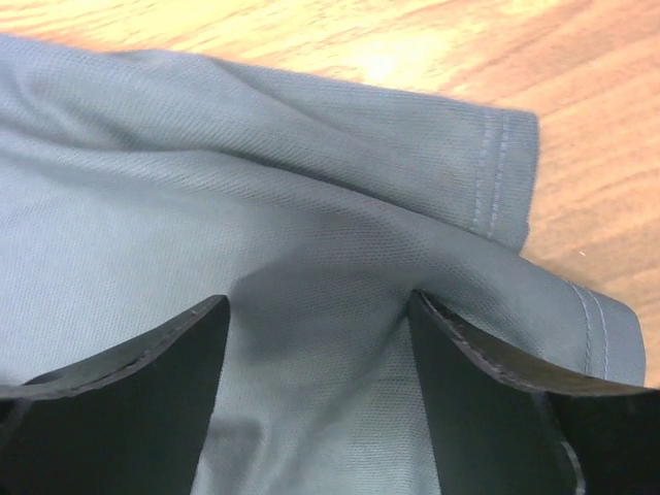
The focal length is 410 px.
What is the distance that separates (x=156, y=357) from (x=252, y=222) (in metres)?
0.063

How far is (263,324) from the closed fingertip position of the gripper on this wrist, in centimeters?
2.1

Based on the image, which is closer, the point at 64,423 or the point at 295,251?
the point at 64,423

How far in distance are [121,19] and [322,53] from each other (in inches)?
2.90

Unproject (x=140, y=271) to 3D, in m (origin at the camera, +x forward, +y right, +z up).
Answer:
(0.151, -0.071, -0.008)

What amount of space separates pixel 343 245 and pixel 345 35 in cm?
7.2

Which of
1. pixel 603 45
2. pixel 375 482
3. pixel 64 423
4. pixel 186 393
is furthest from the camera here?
pixel 375 482

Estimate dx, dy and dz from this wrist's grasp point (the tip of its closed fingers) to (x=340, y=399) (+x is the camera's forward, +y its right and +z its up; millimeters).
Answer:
(4, 9, -37)

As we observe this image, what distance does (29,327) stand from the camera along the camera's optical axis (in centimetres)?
15.7

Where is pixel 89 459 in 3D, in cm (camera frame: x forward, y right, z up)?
(6.6, -4.0, -3.4)

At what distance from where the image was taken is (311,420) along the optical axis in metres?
0.156

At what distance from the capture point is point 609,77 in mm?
132

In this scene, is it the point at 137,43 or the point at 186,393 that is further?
the point at 137,43

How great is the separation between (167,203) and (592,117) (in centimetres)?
14.8

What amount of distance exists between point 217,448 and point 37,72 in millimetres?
150

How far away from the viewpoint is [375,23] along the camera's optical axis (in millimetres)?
136

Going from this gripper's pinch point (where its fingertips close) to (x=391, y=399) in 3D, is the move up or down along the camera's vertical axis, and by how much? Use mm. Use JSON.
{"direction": "down", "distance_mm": 36}

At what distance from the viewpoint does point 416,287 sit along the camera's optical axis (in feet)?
0.463

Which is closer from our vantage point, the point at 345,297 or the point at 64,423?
the point at 64,423

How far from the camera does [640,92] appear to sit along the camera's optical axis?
0.434 feet

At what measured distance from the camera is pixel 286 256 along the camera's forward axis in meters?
0.143

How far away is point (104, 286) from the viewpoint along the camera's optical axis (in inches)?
6.01

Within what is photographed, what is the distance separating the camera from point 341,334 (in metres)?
0.149

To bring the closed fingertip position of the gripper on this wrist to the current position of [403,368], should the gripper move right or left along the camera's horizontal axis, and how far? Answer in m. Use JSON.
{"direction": "right", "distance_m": 0.031}

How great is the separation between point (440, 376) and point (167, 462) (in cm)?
7.1

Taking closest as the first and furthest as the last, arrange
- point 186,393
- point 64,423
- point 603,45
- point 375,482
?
point 64,423
point 186,393
point 603,45
point 375,482

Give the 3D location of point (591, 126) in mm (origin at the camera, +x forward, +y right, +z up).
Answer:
(135, 87, 42)
